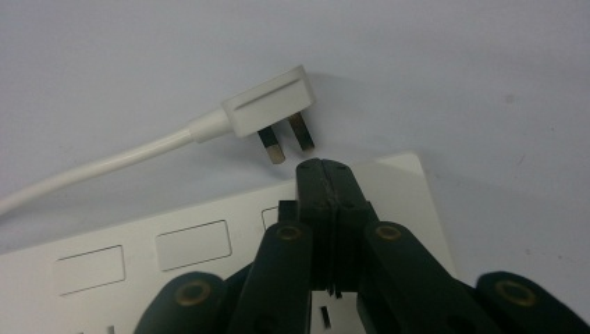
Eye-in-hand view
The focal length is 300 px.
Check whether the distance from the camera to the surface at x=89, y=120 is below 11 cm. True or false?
False
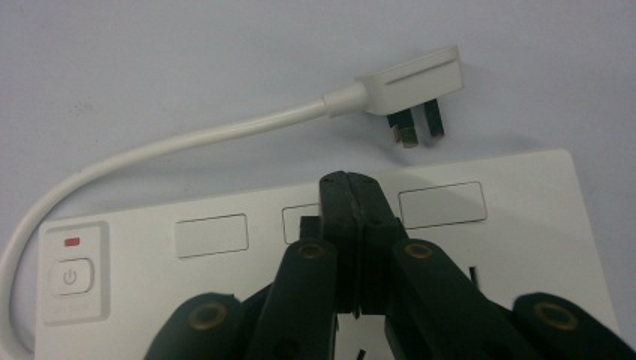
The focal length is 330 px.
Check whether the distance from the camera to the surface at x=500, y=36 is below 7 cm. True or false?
False
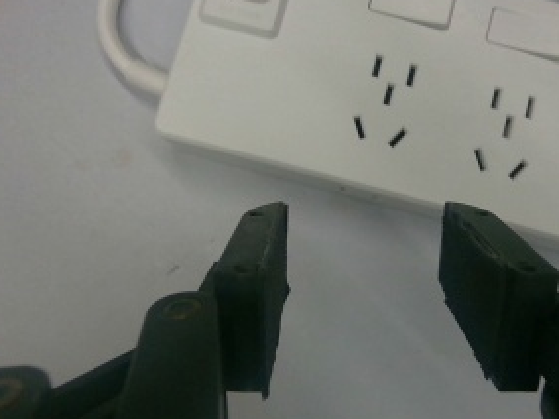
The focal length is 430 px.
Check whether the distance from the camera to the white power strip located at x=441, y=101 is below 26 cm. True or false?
True
